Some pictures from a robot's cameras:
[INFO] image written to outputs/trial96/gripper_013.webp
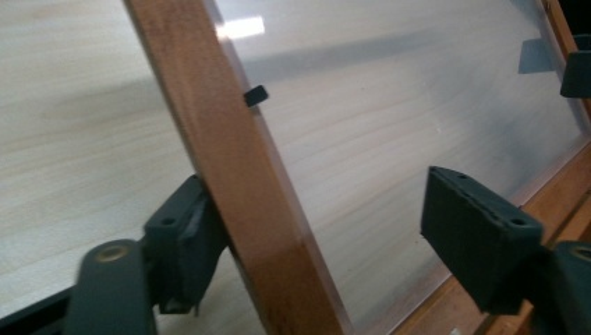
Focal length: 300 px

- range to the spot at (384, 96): 0.225 m
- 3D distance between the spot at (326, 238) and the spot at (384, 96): 0.125 m
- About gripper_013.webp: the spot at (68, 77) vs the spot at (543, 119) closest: the spot at (68, 77)
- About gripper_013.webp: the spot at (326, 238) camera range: 0.155 m
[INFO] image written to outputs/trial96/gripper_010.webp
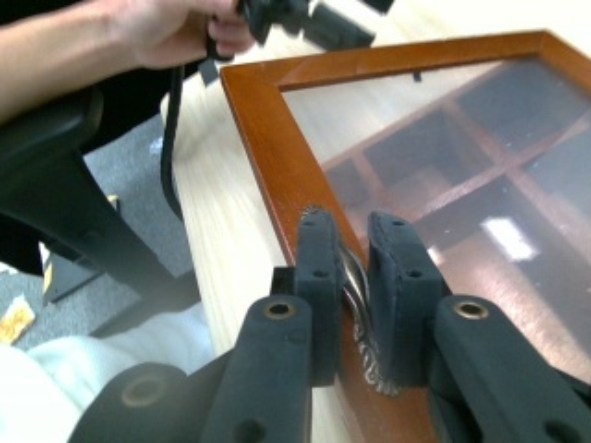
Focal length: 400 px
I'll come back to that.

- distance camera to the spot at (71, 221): 0.449 m
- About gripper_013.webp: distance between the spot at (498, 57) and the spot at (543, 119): 0.080 m
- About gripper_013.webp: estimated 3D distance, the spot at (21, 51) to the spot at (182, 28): 0.128 m
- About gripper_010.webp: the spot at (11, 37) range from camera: 0.325 m
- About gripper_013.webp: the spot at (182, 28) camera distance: 0.074 m
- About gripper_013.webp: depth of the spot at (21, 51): 0.145 m
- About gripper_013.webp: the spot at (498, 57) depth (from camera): 0.325 m
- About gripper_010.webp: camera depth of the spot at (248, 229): 0.329 m
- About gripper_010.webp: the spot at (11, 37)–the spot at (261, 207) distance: 0.236 m
